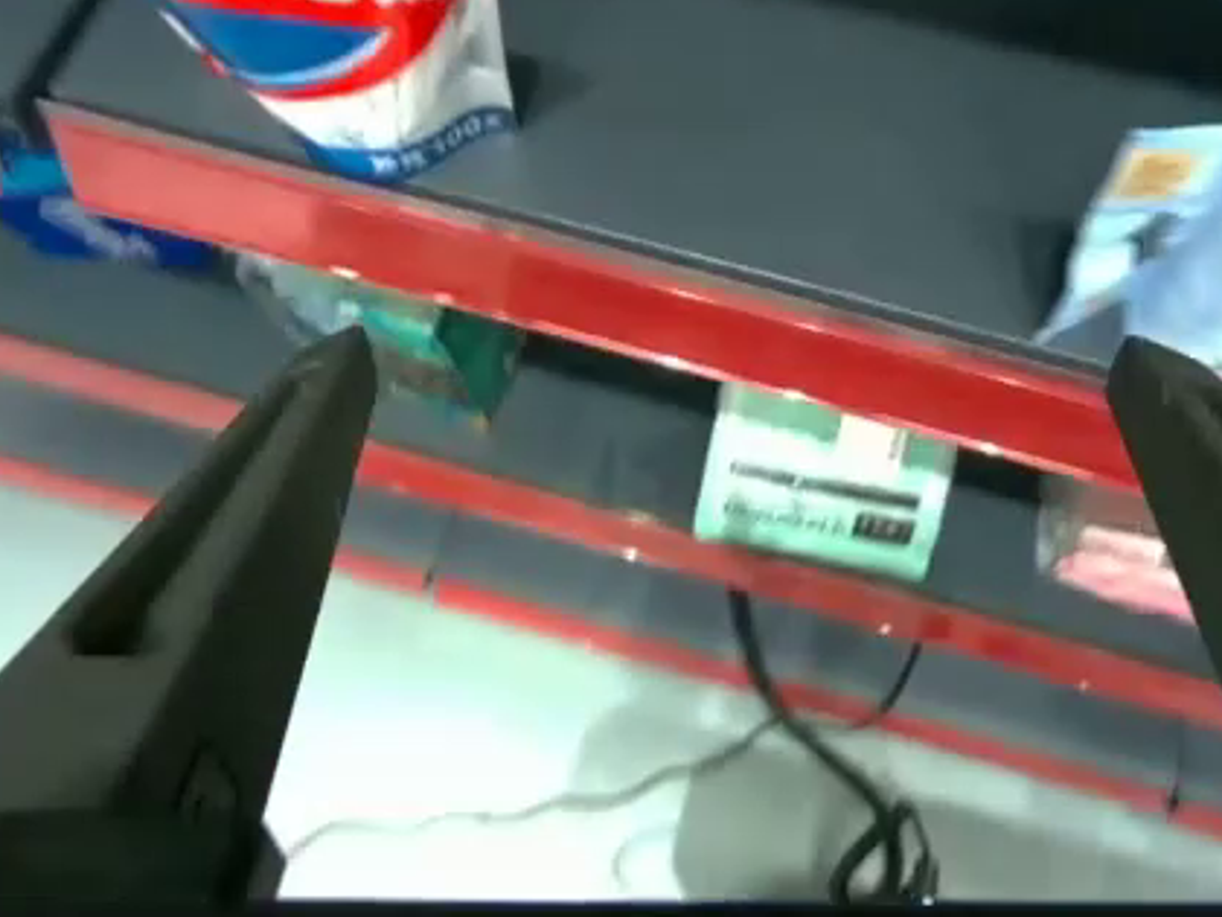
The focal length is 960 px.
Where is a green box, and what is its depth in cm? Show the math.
Location: (824, 478)
Opposite edges: (709, 459), (940, 506)
Size in the image = sqrt((940 - 709)^2 + (506 - 459)^2) = 236 px
Physical size: about 17.0 cm
Distance = focal length * physical size / size in the image = 960 * 17.0 / 236 = 69.2 cm
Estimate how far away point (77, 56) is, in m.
0.38
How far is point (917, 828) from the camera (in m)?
1.16
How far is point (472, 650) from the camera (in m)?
1.19
